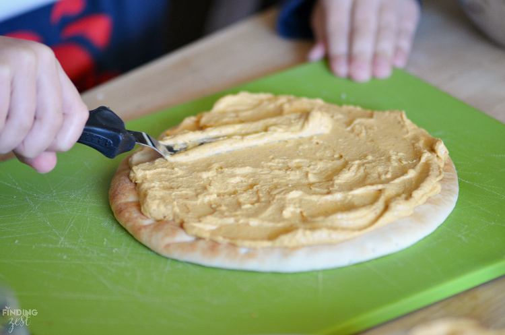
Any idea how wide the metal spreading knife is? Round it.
The metal spreading knife is approximately 2 cm in width.

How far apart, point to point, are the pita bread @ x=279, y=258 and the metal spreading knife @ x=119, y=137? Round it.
The pita bread @ x=279, y=258 and the metal spreading knife @ x=119, y=137 are 11 cm apart.

